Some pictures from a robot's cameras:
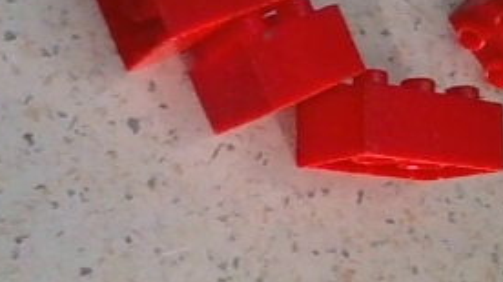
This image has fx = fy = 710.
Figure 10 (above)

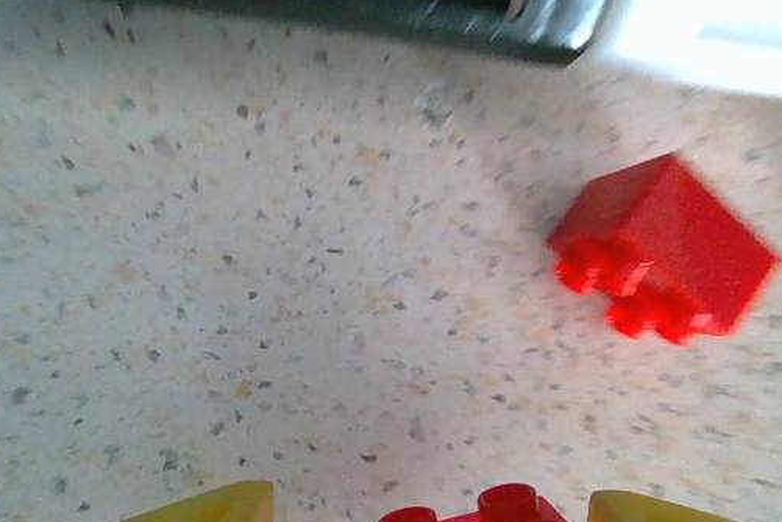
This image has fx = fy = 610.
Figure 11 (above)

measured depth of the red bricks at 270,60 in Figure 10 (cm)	17.0
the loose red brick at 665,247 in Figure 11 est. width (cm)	4.3
